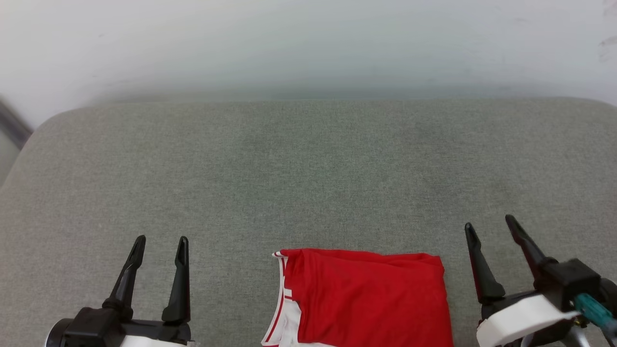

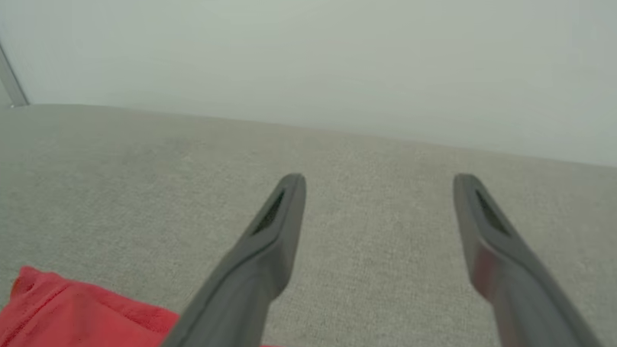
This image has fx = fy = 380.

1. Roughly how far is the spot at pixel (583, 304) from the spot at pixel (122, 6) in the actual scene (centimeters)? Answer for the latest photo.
85.2 cm.
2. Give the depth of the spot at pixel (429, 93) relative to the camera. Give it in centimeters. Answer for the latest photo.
60.6 cm.
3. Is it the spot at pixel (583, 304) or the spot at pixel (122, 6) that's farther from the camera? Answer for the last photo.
The spot at pixel (122, 6).
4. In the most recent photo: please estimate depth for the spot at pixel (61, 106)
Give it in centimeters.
66.5 cm.
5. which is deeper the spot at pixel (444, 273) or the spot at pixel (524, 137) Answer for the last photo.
The spot at pixel (524, 137).
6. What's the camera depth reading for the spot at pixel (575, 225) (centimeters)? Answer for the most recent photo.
30.8 cm.
